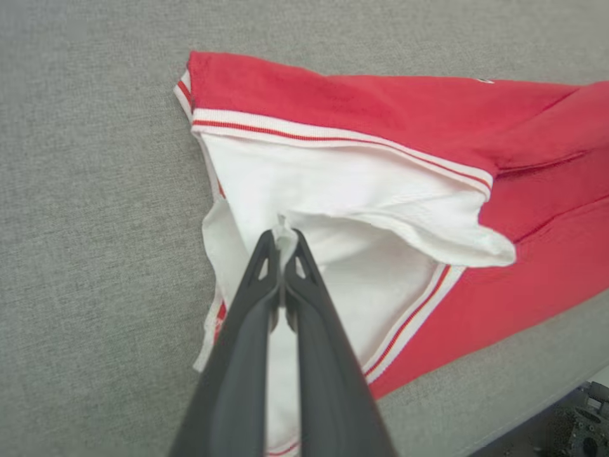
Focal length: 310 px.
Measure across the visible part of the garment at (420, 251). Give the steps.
True size ≈ 19.3 cm
Opposite edges: (415, 376), (429, 77)
Size in the image = sqrt((429 - 415)^2 + (376 - 77)^2) = 299 px
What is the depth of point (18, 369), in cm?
13.8
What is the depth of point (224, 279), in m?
0.151
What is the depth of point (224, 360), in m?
0.061
